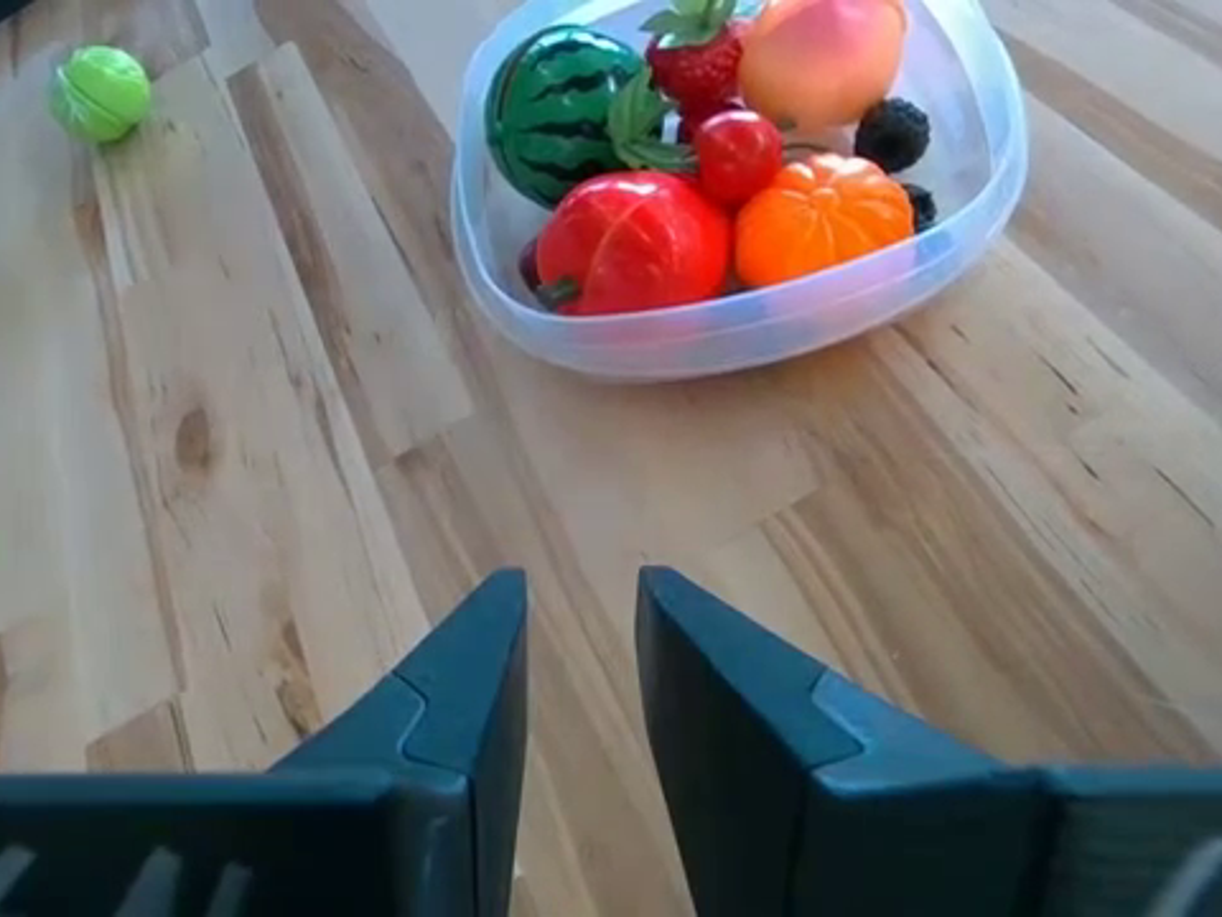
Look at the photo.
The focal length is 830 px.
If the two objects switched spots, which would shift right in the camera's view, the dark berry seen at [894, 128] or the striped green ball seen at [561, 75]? the striped green ball
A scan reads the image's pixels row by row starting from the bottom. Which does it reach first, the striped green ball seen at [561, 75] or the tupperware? the tupperware
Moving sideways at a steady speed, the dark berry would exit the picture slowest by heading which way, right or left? left
